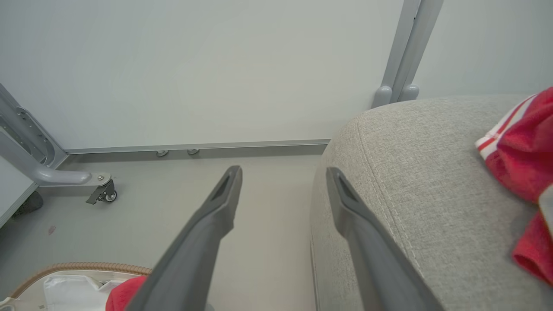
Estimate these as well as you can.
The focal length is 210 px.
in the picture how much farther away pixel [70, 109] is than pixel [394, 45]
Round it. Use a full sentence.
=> From the camera, pixel [70, 109] is more distant than pixel [394, 45] by 4in.
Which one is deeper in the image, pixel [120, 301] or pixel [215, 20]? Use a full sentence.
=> Looking at pixel [215, 20] and pixel [120, 301], the one further back is pixel [215, 20].
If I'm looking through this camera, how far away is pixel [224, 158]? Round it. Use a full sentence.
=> The camera is separated from pixel [224, 158] by 27in.
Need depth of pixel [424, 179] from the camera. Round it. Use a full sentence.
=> Pixel [424, 179] lies at roughly 7in from the camera.
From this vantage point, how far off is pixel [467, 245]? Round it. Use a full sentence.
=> Pixel [467, 245] appears at a camera distance of 5in.
